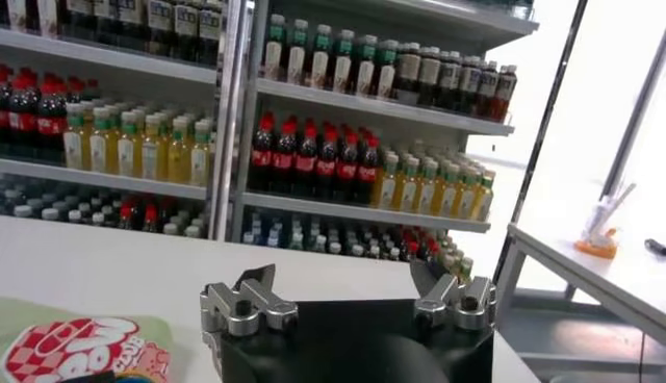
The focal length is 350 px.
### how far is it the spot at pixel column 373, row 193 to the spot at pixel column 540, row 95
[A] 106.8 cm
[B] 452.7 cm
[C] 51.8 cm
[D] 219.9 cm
[A]

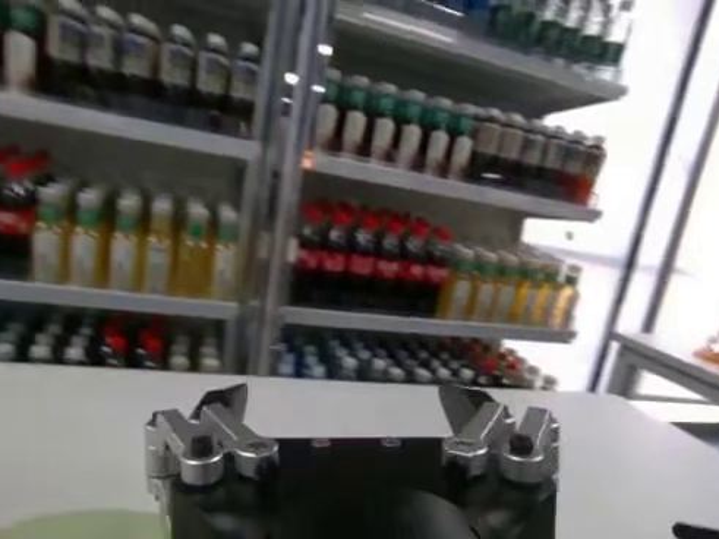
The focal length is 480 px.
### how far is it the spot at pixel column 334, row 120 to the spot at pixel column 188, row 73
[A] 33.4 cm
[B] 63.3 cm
[A]

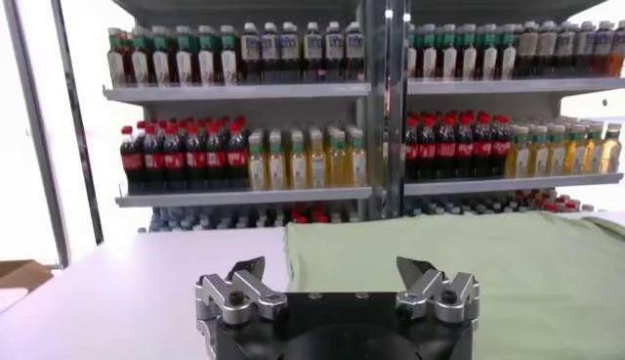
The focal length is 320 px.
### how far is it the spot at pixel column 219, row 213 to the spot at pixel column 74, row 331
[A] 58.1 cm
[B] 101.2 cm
[B]

